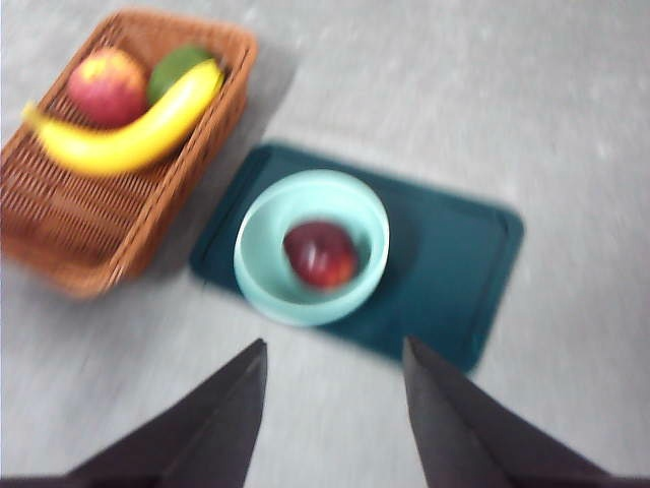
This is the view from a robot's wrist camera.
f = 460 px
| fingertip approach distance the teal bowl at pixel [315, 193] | 0.263 metres |
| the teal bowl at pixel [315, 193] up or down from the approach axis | Down |
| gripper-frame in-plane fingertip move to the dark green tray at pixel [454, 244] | 0.103 metres to the right, 0.070 metres down |
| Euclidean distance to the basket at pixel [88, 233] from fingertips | 0.408 metres |
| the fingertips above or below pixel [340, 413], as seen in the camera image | Above |
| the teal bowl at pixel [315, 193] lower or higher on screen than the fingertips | Higher |
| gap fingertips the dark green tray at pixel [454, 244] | 0.286 metres |
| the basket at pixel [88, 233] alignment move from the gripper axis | 0.239 metres to the left, 0.083 metres down |
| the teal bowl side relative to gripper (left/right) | Left |
